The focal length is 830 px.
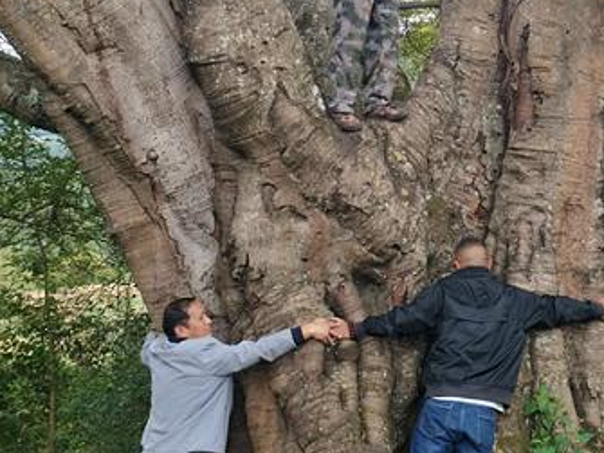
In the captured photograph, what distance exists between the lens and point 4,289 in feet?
23.9

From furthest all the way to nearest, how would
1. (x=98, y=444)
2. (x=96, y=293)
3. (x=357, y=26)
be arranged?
(x=96, y=293) > (x=98, y=444) > (x=357, y=26)

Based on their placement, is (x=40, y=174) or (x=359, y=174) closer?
(x=359, y=174)

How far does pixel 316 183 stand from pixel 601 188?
162cm

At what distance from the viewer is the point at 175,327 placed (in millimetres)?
3908

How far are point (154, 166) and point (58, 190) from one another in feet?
10.4

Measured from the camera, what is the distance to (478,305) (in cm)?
377

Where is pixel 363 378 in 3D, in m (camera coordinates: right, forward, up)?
(0.29, 3.85, -0.68)

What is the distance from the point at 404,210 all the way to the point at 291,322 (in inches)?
31.6

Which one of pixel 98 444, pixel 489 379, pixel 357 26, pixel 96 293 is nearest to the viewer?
pixel 489 379

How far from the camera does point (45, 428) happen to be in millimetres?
7016

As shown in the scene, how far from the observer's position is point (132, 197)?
4065 mm

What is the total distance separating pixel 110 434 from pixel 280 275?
2636mm

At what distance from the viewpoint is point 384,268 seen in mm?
4096

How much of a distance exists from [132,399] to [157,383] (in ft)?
7.10

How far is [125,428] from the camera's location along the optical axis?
19.5ft

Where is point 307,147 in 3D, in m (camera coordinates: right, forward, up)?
(0.03, 3.91, 0.37)

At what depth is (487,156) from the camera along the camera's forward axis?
4449 mm

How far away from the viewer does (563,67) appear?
4.33 metres

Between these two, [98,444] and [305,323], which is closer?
[305,323]

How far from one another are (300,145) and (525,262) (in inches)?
50.6

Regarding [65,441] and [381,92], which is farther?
[65,441]

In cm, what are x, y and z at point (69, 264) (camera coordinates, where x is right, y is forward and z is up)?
(-195, 749, -30)
